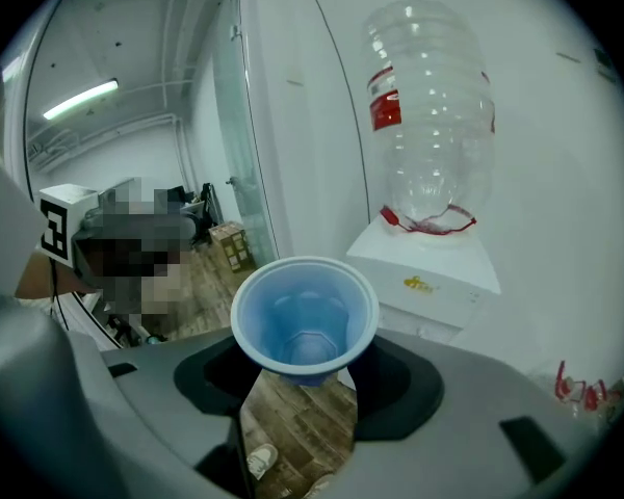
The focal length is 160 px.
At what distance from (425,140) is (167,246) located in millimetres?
398

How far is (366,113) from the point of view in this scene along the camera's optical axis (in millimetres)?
455

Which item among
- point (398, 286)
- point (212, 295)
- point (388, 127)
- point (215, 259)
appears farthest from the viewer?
point (215, 259)

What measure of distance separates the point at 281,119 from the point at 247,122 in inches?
5.84

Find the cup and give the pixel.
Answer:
(304, 316)

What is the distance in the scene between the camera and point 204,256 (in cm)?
219.3

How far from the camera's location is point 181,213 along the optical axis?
0.138 m

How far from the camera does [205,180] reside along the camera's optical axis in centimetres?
264.8

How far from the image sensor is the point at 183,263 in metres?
2.044

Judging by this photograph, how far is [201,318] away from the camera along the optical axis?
45.68 inches

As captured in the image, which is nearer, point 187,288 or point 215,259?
point 187,288

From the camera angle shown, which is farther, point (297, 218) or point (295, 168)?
point (297, 218)

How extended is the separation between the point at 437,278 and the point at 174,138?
468.4cm

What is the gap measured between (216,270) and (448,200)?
7.174ft

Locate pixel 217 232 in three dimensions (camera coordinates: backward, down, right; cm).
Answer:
(-177.2, -21.3, -117.6)

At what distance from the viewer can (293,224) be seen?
0.756 m

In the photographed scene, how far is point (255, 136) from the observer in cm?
52.6

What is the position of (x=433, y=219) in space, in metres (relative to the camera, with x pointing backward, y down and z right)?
(-0.285, -0.061, 0.257)
